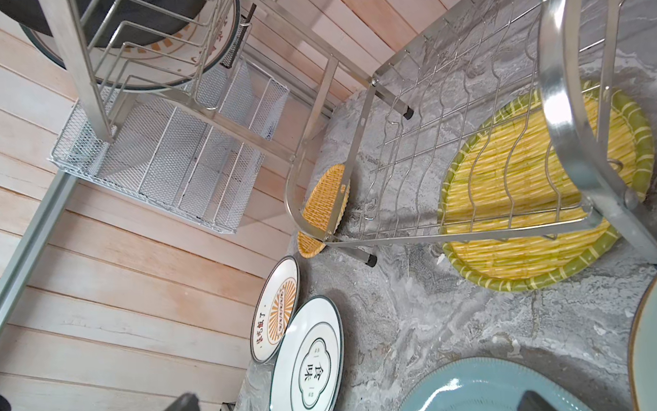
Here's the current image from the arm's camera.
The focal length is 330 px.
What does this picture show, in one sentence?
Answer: It shows a tilted view of metal racks, plates and yellow woven items on a grey marbled surface beside a light wood-plank wall.
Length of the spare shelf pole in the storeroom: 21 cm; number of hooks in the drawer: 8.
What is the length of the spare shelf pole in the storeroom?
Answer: The spare shelf pole is 21 cm long.
Tell me the distance between the camera and the spot at column 437, row 316. Reply in plain English.
Answer: About 31.5 cm.
Does the dish rack at column 562, row 104 lie farther from the camera than the spot at column 427, row 34?
Answer: No
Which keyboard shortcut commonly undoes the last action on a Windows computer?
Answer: Ctrl+Z
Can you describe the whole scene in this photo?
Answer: A metal wire rack stands on a grey marbled surface, with a round yellow-green woven mat or basket beneath it and several plates nearby. Two pale plates with printed designs lean against a wall of light wooden planks, and a wire-mesh shelf is mounted on that wall. The view is tilted, so the wall and surface run diagonally across the picture.
